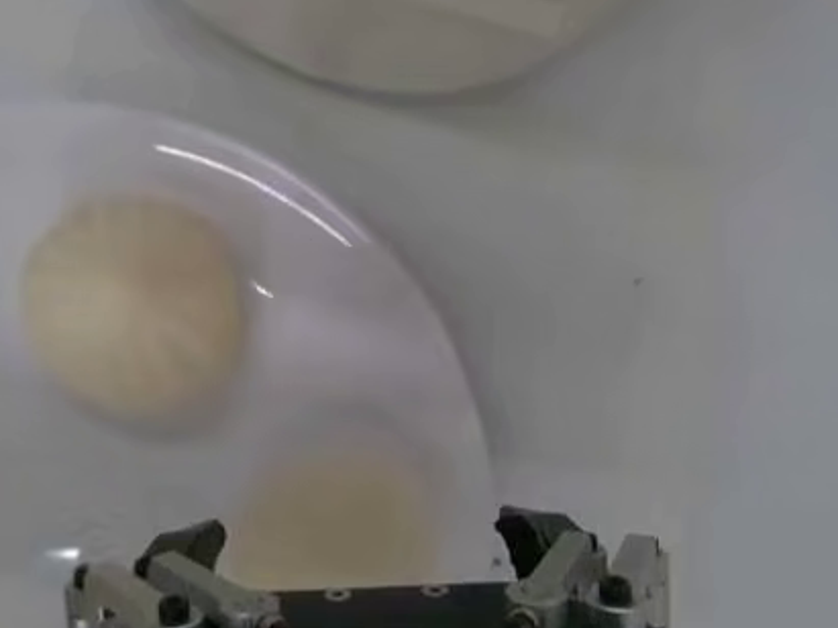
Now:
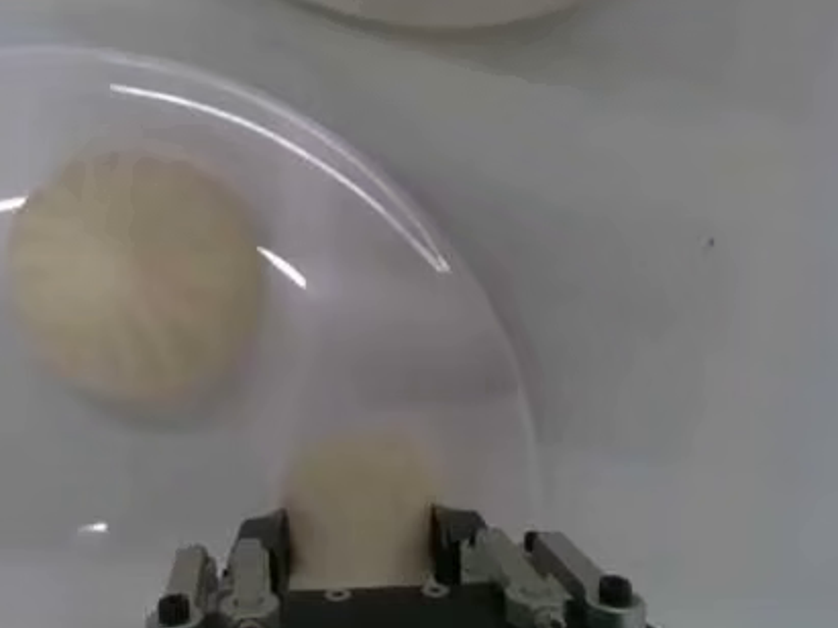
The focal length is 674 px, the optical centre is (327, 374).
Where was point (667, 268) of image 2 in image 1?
[605, 303]
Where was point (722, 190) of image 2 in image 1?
[652, 236]
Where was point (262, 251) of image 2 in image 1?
[249, 284]
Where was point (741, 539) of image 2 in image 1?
[674, 545]
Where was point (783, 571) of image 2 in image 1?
[712, 575]
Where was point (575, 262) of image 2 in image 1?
[524, 297]
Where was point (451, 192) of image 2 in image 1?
[415, 235]
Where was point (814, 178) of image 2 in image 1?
[730, 226]
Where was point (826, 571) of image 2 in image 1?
[749, 575]
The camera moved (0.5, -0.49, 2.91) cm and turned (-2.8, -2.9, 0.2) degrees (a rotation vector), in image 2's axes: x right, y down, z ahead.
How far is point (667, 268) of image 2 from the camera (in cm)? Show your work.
Match in image 1: (605, 303)
Lens distortion: small
Without the rotation = (605, 303) rotated by (2.8, 2.9, -0.2) degrees = (647, 266)
Parallax in x = 647 - 667 = -20 px
Pixels from centre = 647 - 327 = 320 px
Depth = (focal length * move right - pixels from centre * move ahead) / parallax = (674 * 0.5 - 320 * 2.91) / (-20) = (337 - 931.2) / (-20) = -594.2 / (-20) = 29.7 cm
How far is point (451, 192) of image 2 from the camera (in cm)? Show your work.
Match in image 1: (415, 235)
Lens distortion: small
Without the rotation = (415, 235) rotated by (2.8, 2.9, -0.2) degrees = (451, 199)
Parallax in y = 199 - 192 = 7 px, too small to triangulate
Estimated depth ~ 27.0 cm
